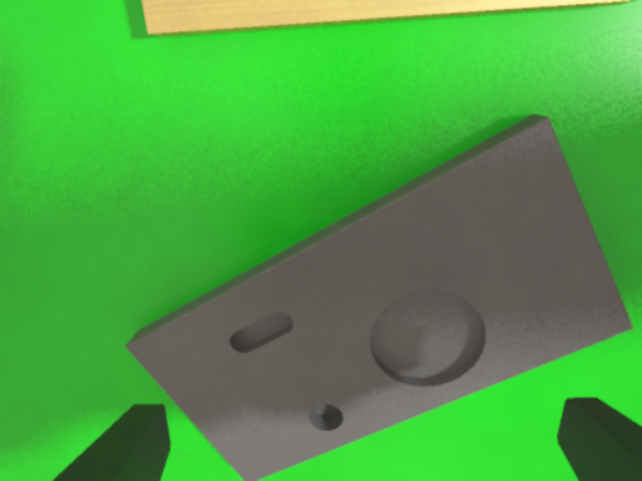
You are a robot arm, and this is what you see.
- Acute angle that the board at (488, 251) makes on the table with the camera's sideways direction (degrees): 31
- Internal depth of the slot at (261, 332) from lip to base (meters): 0.004
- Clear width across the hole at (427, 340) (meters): 0.031
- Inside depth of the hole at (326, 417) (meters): 0.006
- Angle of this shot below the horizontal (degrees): 68
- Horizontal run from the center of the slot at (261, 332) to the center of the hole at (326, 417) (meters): 0.035
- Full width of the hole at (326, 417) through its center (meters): 0.010
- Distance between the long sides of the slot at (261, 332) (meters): 0.007
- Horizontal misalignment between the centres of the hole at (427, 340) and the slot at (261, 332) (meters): 0.046
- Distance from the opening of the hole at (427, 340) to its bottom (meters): 0.004
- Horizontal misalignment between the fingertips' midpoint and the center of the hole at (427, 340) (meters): 0.018
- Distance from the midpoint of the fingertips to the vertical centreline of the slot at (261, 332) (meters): 0.028
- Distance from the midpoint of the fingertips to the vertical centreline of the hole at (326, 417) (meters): 0.030
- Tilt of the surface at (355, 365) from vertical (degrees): 90
